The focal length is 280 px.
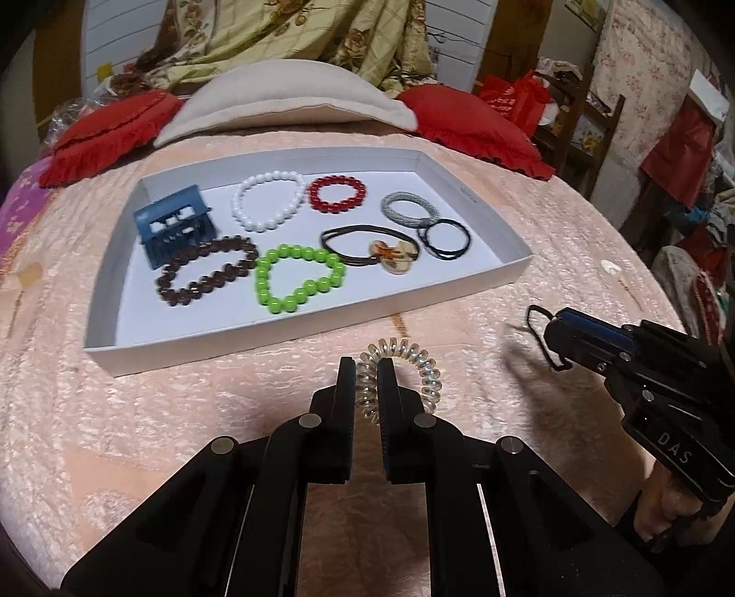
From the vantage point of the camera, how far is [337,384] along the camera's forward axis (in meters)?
0.098

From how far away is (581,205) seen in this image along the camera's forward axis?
447 mm

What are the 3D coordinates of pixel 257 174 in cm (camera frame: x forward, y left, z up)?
(26.5, 11.3, 13.5)

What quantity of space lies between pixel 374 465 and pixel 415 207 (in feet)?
0.790

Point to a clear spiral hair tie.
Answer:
(404,363)

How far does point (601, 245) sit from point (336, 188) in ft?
1.451

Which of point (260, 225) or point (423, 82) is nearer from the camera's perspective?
point (260, 225)

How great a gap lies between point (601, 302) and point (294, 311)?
327mm

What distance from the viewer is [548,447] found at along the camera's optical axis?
0.445ft

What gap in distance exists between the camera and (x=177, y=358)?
0.131m

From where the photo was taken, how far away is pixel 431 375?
4.94 inches

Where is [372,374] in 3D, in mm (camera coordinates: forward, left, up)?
(122, -4, -32)

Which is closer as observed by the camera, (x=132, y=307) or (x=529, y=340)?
(x=132, y=307)

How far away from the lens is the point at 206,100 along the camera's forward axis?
12.35 inches

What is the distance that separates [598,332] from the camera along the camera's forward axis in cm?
10.6

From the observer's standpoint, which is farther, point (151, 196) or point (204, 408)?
point (151, 196)

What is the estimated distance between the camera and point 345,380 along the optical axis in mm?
101
